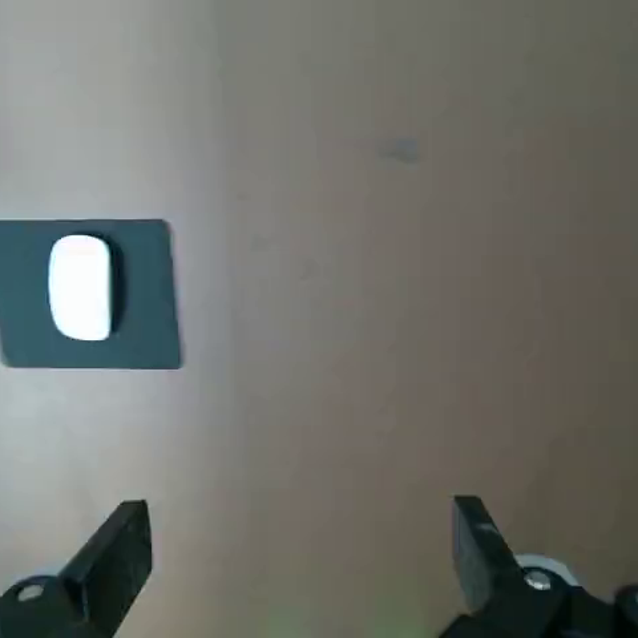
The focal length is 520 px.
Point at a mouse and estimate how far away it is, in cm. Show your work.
Position in the image: (80, 286)
Edges: (80, 235), (80, 339)
Size in pixels = 339 - 235 = 104 px
True size ≈ 11.1 cm
Depth = focal length × true size / size in pixels = 520 × 11.1 / 104 = 55.5 cm
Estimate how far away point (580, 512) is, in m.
0.59
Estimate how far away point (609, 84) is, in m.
0.48
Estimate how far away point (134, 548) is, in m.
0.13
